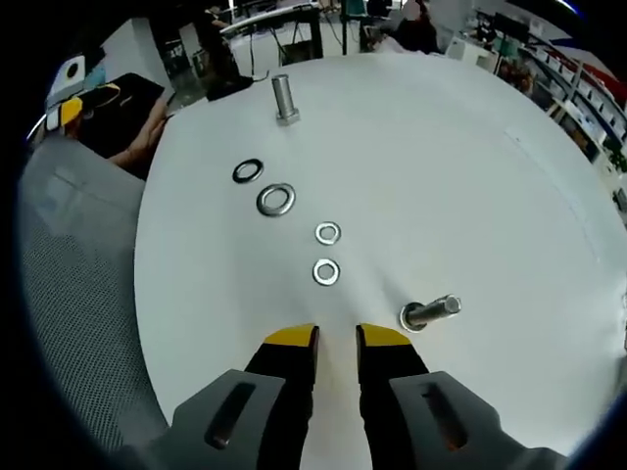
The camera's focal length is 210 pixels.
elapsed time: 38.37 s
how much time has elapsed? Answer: 38.37 seconds have elapsed.
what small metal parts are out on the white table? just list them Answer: bolts and washers
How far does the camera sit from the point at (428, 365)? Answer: About 10.9 centimeters.
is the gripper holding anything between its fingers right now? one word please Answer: no
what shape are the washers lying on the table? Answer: they're flat round rings with a hole in the middle.
